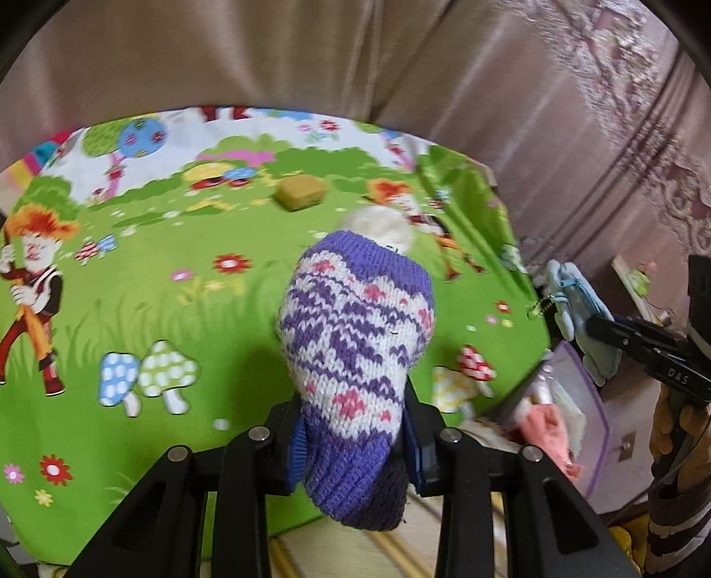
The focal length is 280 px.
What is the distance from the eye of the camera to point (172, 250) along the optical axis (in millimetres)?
270

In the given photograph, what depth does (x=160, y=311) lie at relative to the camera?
0.22 meters

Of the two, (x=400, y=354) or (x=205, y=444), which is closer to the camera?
(x=400, y=354)

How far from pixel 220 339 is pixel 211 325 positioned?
17 millimetres

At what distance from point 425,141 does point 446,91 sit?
0.481ft

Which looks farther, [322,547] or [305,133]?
[305,133]

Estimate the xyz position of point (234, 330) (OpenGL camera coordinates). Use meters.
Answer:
(-0.113, -0.038, -0.241)

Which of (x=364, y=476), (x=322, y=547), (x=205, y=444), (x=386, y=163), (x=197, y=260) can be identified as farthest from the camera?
(x=386, y=163)

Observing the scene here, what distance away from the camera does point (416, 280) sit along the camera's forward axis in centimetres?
12.3

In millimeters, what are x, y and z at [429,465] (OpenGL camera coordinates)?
(21, -49, -66)

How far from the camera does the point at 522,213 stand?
916mm

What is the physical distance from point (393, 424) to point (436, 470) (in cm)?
2.3

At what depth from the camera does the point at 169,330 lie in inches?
8.48

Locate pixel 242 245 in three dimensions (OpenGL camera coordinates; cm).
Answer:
(-13.4, 5.2, -31.0)

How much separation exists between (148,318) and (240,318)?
9.6 cm

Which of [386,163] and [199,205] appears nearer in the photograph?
[199,205]

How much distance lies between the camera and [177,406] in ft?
0.59

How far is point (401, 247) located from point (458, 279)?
0.447 feet

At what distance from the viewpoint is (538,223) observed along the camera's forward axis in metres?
0.99

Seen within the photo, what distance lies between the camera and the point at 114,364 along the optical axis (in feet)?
0.57

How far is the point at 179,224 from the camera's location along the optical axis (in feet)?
0.98

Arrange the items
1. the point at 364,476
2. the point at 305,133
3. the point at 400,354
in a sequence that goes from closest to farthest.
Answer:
the point at 364,476
the point at 400,354
the point at 305,133

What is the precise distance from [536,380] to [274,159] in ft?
1.87
